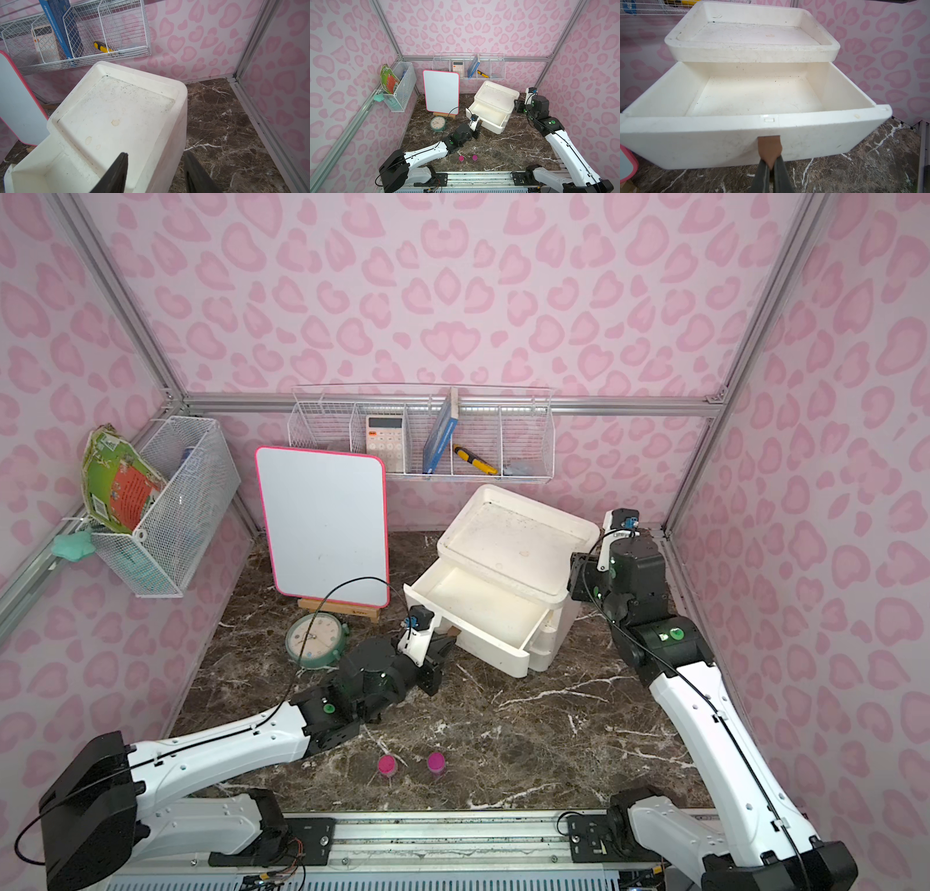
Is the pulled-out drawer at column 33, row 173 within a radius of 20 cm around the gripper fingertips? Answer yes or no.

no

